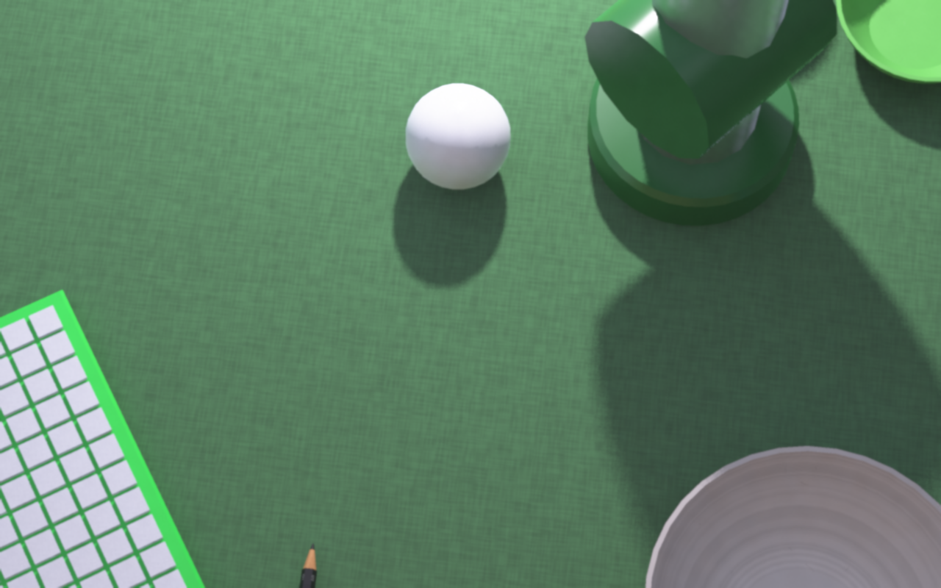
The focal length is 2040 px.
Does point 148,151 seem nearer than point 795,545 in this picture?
No

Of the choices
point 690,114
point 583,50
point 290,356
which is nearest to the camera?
point 690,114

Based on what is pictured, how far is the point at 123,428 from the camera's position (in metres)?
1.233

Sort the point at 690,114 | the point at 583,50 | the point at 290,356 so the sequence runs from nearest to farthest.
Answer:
the point at 690,114, the point at 290,356, the point at 583,50

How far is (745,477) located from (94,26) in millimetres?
531

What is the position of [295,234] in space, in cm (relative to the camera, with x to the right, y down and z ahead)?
(-11.1, -3.8, 130.3)

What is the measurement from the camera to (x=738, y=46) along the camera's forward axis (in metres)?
1.159

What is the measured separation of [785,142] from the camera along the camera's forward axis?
1.292 metres

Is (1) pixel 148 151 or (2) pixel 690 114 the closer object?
(2) pixel 690 114

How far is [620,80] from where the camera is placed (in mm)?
1220

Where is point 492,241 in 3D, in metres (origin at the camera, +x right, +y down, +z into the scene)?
(0.014, -0.033, 1.301)

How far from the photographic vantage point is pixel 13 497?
1.212 metres

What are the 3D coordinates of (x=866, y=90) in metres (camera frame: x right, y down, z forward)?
(0.261, -0.134, 1.347)

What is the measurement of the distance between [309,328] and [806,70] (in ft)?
1.226

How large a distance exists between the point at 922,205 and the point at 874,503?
0.221 metres

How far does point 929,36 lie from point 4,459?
65.9 centimetres

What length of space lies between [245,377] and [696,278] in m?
0.290

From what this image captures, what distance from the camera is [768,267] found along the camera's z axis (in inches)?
50.96

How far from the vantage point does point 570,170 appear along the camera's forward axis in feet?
4.339

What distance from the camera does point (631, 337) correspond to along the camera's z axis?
1274mm

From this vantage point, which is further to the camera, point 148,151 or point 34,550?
point 148,151

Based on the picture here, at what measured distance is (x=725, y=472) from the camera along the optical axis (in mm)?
1175

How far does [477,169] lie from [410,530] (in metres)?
0.228
